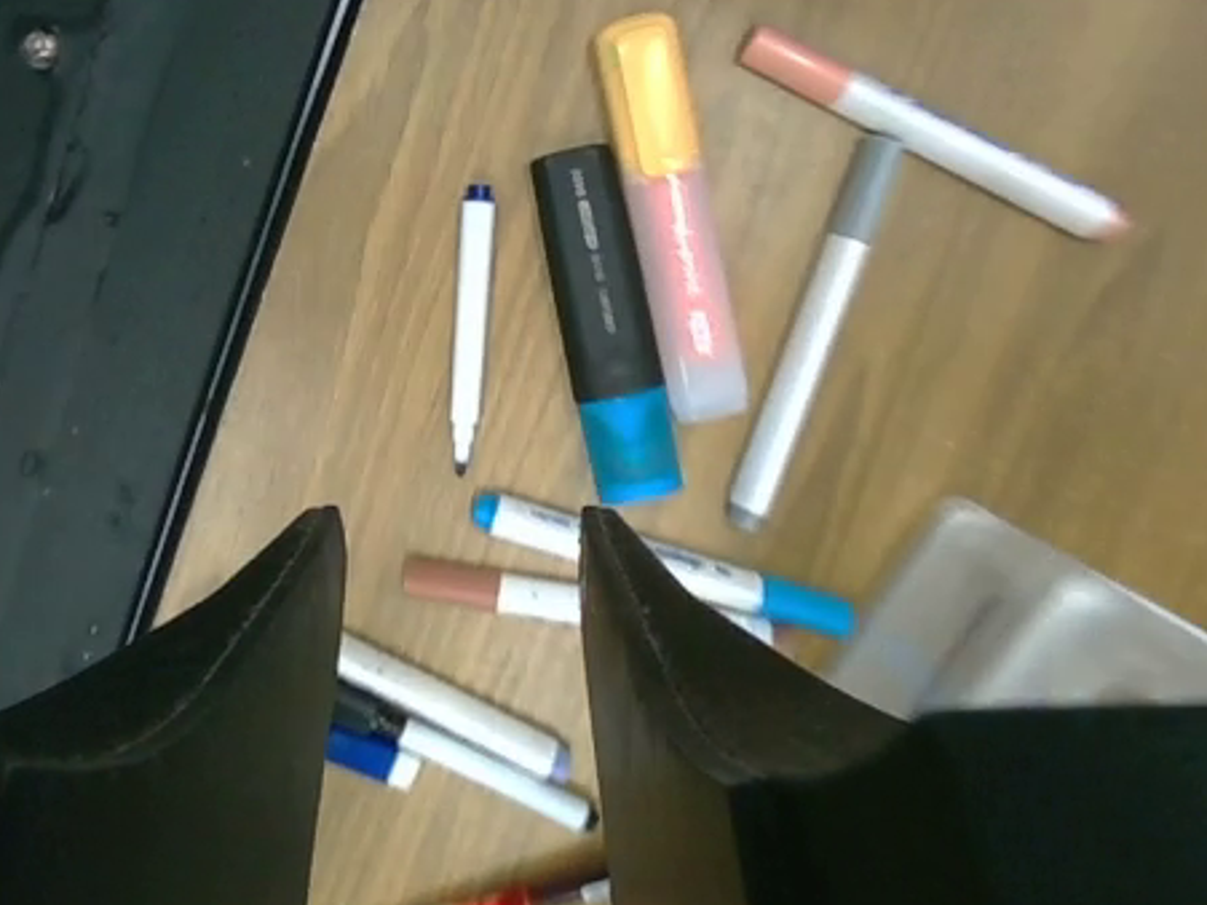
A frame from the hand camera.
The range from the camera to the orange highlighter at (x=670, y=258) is 30.4 cm.
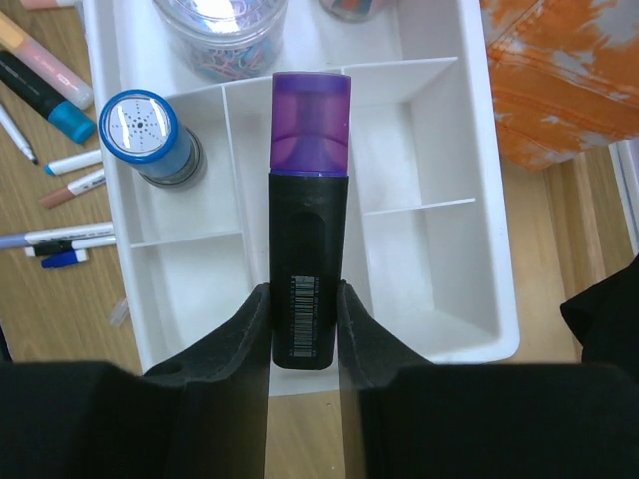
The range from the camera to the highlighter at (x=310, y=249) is 13.1 cm.
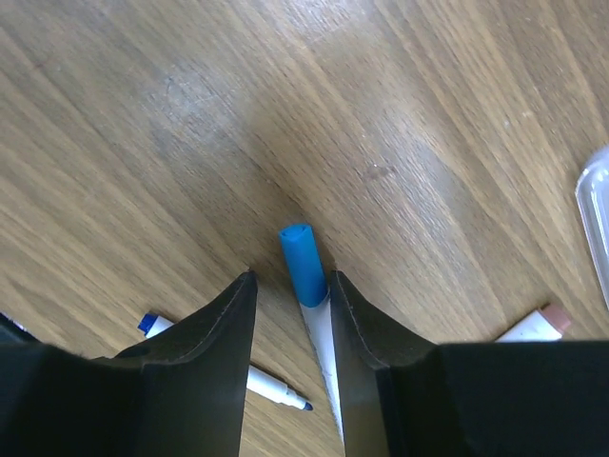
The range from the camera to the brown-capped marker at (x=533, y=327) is 15.2 cm.
